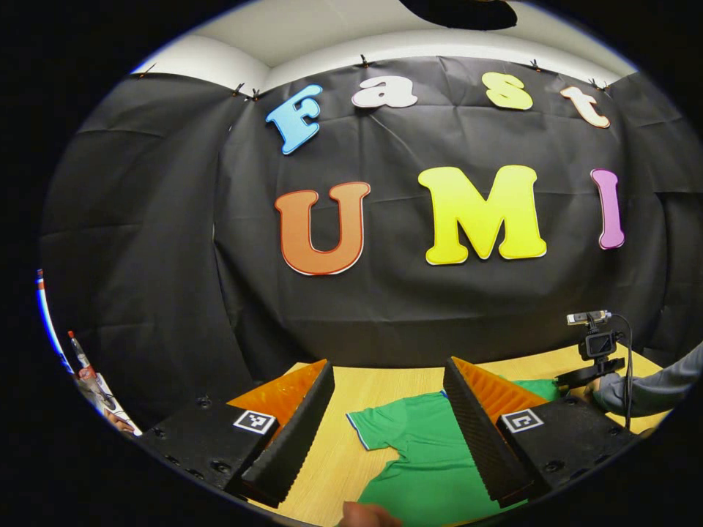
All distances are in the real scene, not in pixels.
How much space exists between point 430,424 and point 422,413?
0.137 feet

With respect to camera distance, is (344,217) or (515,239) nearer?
(515,239)

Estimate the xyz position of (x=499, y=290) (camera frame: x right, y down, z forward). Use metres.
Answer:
(0.370, 0.079, 0.500)

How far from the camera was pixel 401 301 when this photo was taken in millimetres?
592

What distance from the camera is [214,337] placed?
662 mm

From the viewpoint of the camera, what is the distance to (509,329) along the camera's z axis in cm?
49.0

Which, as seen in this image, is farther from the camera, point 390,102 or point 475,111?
point 390,102

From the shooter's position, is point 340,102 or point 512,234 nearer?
point 512,234

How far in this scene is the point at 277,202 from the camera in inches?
26.87

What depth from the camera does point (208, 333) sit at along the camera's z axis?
64.7 centimetres

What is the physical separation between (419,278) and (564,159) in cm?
61.0

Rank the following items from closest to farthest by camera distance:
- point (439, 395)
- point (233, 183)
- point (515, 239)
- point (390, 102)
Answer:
point (439, 395), point (515, 239), point (390, 102), point (233, 183)

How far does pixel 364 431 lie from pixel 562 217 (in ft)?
2.418

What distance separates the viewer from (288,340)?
709mm

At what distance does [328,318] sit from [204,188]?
0.681 meters

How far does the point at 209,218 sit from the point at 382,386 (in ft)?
2.654

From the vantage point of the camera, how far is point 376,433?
30.3 cm

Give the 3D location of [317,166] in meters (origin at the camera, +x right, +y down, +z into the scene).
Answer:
(-0.114, -0.333, 0.656)

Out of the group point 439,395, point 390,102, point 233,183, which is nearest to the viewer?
point 439,395

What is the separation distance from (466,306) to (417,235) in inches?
9.63

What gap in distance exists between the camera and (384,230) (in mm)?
601

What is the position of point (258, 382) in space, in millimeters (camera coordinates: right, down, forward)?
(-374, 497, 735)

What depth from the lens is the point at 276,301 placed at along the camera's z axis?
0.700 meters
